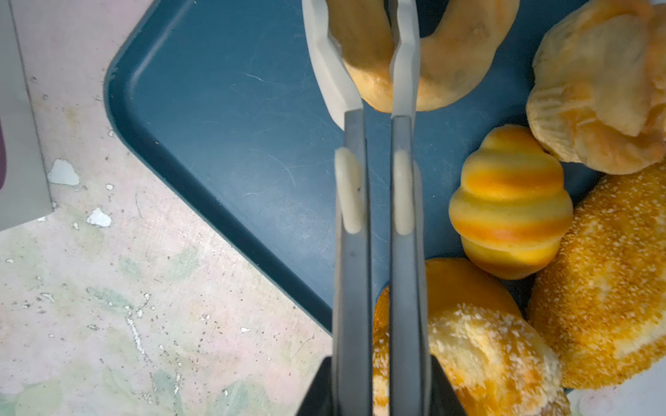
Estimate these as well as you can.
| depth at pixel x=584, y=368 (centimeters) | 18.6 |
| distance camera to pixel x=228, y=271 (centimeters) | 25.0 |
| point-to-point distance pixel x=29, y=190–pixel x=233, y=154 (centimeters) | 13.4 |
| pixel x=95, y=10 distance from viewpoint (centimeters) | 20.5 |
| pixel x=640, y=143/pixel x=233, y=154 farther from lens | pixel x=233, y=154 |
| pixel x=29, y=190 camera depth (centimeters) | 23.3 |
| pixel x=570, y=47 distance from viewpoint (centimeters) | 13.3 |
